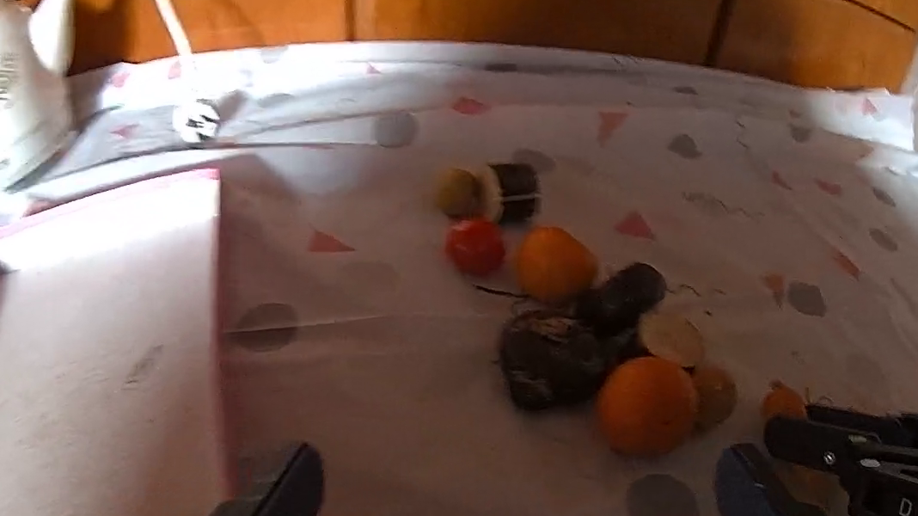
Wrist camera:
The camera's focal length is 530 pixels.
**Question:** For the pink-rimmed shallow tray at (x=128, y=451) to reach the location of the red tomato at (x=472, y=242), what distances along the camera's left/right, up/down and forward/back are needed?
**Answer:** right 13.1 cm / up 8.8 cm / forward 10.2 cm

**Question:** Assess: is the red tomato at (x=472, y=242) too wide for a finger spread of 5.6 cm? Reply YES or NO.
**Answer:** NO

